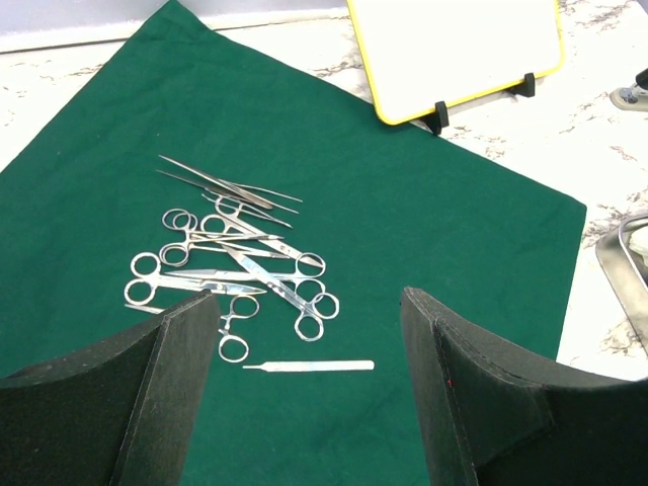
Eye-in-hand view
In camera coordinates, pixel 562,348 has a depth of 42.5 cm.
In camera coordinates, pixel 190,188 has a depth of 42.8 cm.
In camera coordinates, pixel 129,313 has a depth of 37.5 cm.
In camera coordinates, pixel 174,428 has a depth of 10.5 cm.
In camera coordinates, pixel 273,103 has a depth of 48.2 cm.
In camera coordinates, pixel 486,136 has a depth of 51.5 cm.
